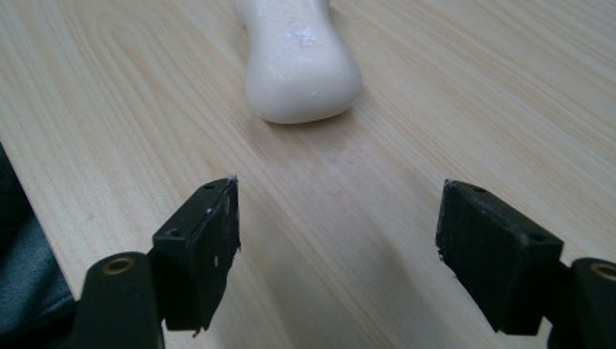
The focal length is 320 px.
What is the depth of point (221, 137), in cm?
14.5
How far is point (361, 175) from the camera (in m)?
0.137
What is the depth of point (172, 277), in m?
0.066
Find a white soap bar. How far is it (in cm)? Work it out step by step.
Position in the image: (302, 69)
Edge pixels: (247, 64), (347, 51)
Size in the image = sqrt((347 - 247)^2 + (64 - 51)^2) = 101 px
True size ≈ 4.4 cm
Distance = focal length * true size / size in the image = 320 * 4.4 / 101 = 13.9 cm
